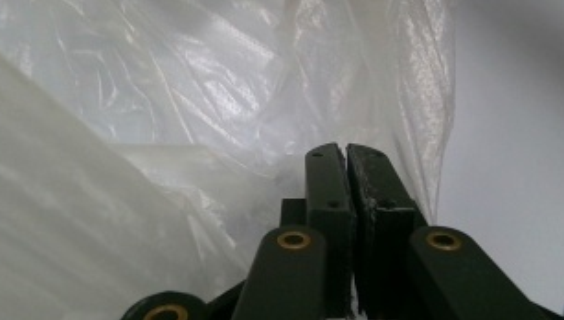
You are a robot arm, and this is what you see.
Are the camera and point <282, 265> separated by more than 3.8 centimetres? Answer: Yes
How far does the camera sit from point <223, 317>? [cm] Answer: ~6.4 centimetres
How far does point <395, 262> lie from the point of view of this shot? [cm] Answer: ~7.7 centimetres
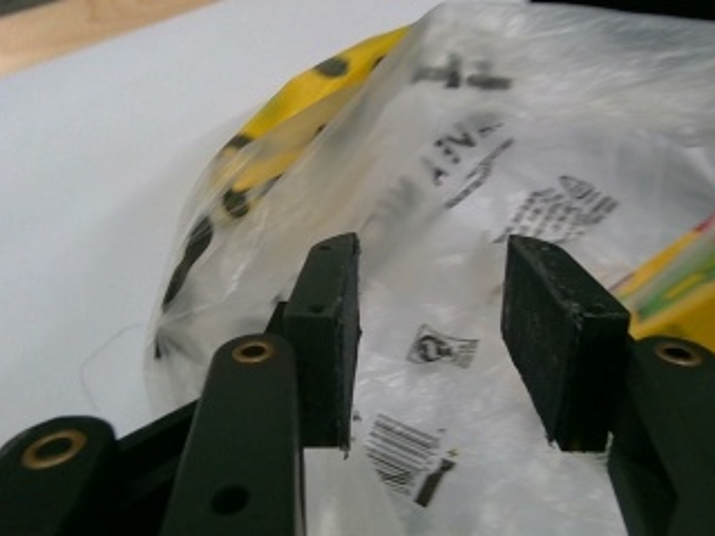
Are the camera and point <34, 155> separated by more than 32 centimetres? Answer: No
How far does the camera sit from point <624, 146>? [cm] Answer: ~24.5 centimetres
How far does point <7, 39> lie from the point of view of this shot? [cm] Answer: ~22.8 centimetres
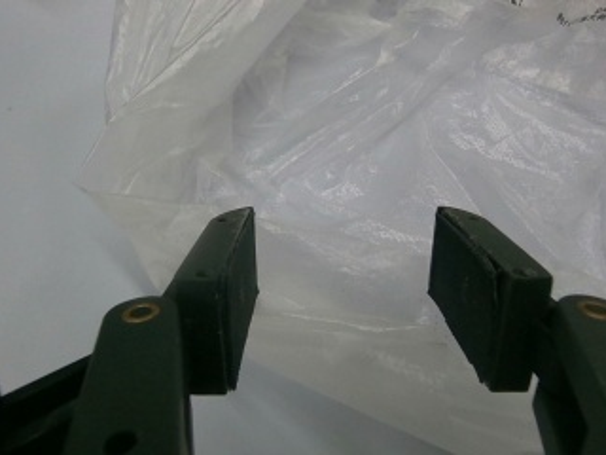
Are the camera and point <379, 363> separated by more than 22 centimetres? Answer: No
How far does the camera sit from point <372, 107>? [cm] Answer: ~18.1 centimetres
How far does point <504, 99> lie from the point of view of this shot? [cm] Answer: ~16.8 centimetres
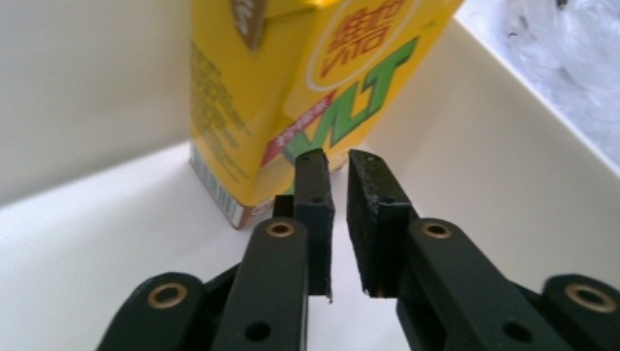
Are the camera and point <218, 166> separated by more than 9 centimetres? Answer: Yes
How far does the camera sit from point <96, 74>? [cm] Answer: ~10.9 centimetres
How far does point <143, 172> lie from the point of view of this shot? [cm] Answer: ~14.7 centimetres
